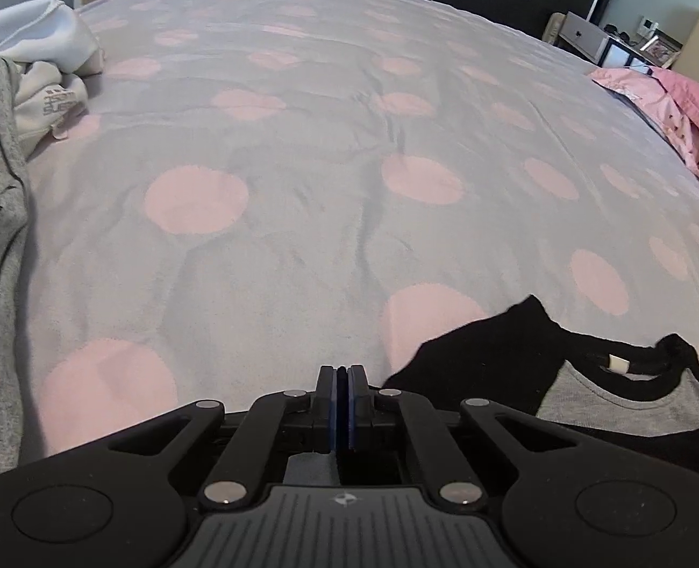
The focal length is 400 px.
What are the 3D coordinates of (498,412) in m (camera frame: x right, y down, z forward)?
(0.035, 0.030, 0.087)

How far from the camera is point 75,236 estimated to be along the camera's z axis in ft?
0.702

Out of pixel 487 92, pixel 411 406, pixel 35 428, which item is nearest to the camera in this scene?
pixel 411 406

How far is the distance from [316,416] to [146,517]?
0.183ft

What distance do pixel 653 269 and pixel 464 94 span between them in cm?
33.1

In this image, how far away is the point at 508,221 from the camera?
0.315 metres

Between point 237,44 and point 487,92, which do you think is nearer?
point 237,44

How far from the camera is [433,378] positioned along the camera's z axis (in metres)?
0.195

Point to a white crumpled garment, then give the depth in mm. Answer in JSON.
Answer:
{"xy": [36, 44], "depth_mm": 233}

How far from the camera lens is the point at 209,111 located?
33.3 centimetres

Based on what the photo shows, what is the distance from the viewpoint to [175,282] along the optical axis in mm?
212

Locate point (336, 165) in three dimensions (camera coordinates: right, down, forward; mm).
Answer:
(-10, -94, 310)

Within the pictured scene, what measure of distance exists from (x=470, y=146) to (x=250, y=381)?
327 millimetres

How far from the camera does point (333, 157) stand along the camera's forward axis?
1.040 feet

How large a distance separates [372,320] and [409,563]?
179 mm

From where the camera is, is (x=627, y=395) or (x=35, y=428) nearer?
(x=35, y=428)

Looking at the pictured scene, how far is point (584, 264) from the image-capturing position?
307mm

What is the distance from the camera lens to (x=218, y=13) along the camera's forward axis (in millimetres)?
567
